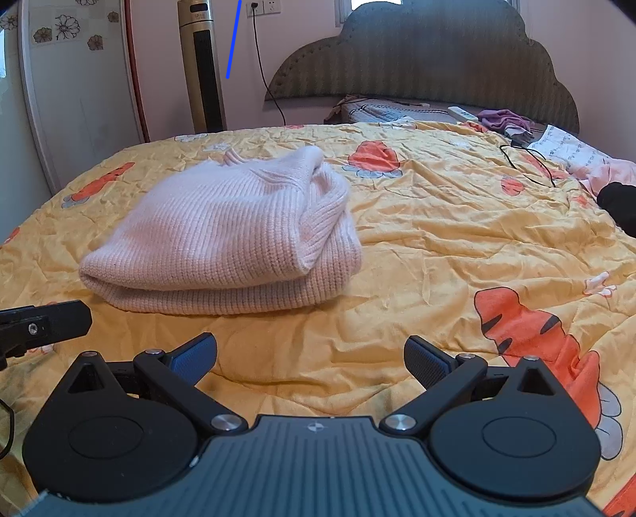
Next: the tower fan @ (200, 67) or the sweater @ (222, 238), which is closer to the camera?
the sweater
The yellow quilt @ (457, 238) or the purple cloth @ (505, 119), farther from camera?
the purple cloth
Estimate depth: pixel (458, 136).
67.1 cm
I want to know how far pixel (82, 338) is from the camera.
20.3 cm
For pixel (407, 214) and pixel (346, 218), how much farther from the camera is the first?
8.8 cm
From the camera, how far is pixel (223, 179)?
30.4 cm
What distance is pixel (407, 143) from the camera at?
60.1 cm
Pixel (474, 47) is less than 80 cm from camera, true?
no
